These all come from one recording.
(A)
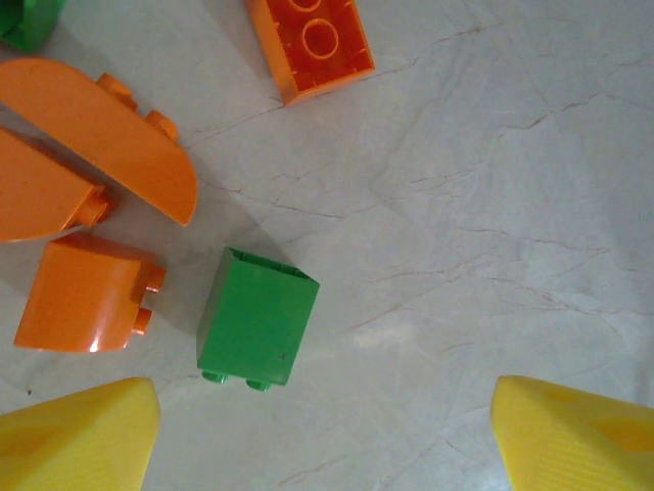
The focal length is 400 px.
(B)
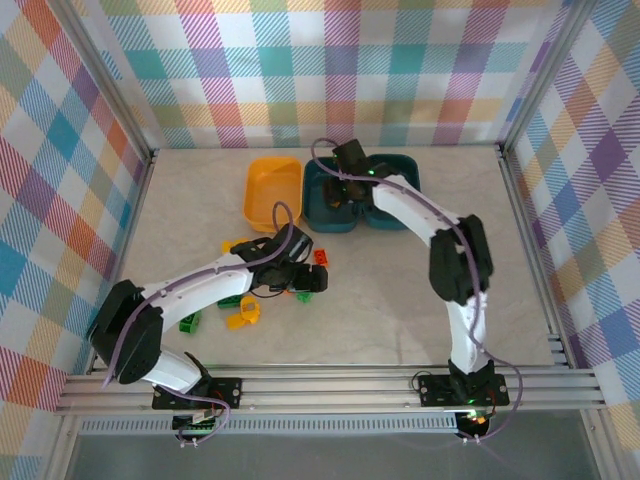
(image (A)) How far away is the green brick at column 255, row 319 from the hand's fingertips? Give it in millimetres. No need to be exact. About 48 mm straight-line.
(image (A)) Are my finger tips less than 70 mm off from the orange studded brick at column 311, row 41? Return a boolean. False
